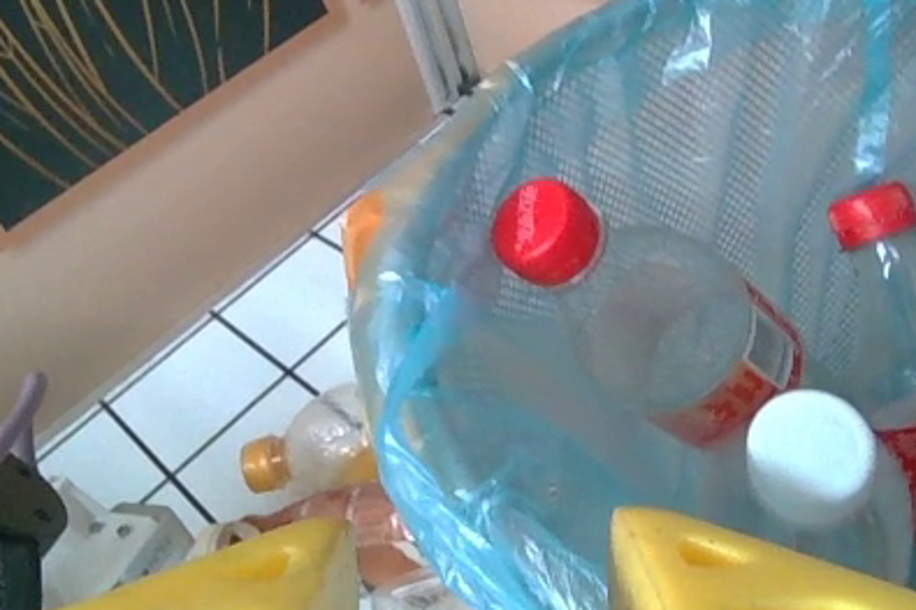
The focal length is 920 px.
To get to the stiff red cap at 548,230, must the white cap at 812,446 move right or left in the picture?
left
Please say whether the stiff red cap at 548,230 is too wide for gripper fingers that open to 0.63 inches.
yes
Is the white cap at 812,446 narrow enough for a parallel gripper with a 2 inches stroke?
yes
In the camera image, is the stiff red cap at 548,230 up or down from the white cap at 812,446?
up
If the robot picked up the white cap at 812,446 and carried it over to the red-capped bottle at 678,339, would it move up or down in the image?
up
Would the red-capped bottle need to be nudged right or left to be horizontally centred in the image?
left
